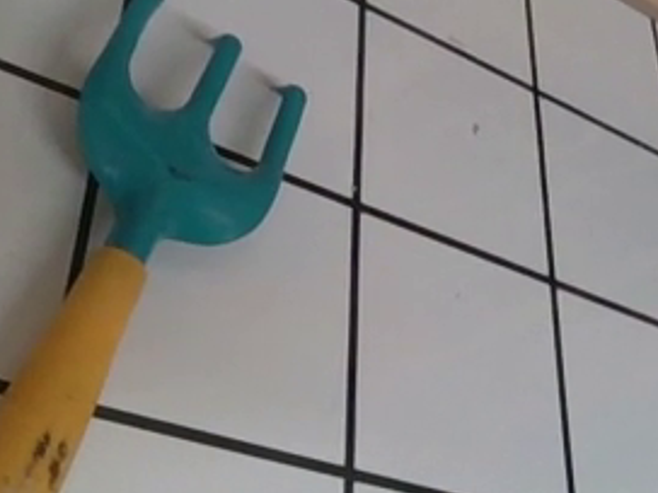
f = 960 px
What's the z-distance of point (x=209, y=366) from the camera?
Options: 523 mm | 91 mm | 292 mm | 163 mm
292 mm

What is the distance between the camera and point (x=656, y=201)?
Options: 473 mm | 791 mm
473 mm

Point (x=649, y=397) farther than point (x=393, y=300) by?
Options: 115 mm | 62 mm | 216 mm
62 mm

